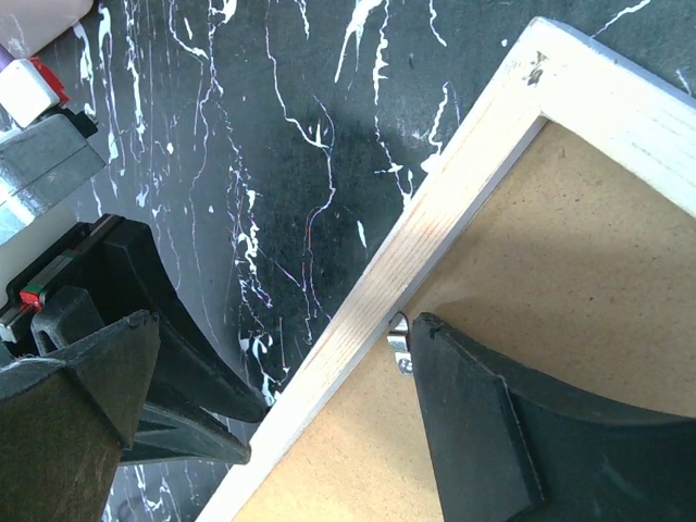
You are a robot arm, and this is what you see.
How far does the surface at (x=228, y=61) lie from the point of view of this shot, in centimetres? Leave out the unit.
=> 20.9
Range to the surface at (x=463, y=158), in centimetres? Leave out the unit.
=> 13.1
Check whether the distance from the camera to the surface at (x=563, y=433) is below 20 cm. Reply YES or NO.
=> YES
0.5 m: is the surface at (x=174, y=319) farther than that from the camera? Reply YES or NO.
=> NO
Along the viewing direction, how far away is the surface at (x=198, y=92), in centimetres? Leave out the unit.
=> 23.0
